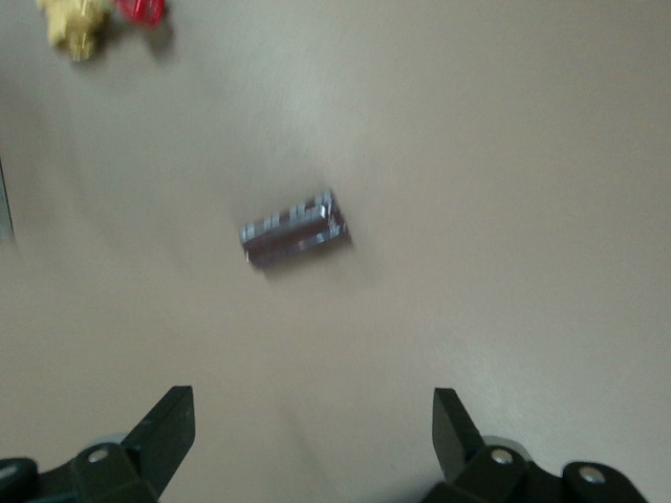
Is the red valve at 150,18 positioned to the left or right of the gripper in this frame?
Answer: left
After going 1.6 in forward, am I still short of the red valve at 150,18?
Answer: yes
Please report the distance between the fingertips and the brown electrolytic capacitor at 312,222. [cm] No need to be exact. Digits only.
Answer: 11
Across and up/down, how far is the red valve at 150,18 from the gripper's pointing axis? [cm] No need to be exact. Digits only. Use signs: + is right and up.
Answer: (-11, 20)
